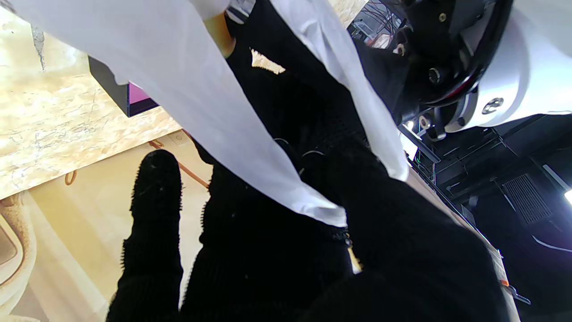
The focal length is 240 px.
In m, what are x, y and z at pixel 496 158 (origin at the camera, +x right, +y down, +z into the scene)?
(2.689, -0.012, 2.924)

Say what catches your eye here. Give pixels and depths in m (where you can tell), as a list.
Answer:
- box [122, 96]: 0.262 m
- bag [187, 89]

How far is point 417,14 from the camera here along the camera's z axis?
13.3 centimetres

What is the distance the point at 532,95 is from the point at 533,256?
309.5 centimetres

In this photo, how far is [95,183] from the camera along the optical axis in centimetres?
42.7

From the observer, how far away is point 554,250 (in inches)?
80.07

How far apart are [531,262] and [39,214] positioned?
328.2 centimetres

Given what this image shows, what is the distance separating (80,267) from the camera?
341 millimetres

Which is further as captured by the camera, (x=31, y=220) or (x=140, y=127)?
(x=140, y=127)

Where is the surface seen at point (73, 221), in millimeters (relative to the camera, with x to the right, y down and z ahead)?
(-313, 96, 376)

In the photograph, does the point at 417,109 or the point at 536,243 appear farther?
the point at 536,243

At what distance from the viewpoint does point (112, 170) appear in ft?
1.50

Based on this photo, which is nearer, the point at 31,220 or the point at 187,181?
the point at 31,220

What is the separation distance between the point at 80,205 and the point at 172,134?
0.24m

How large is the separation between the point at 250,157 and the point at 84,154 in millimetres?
448

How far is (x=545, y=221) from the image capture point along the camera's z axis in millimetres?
2190

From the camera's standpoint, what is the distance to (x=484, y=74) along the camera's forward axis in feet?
0.41

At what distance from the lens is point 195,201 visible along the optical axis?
517 millimetres
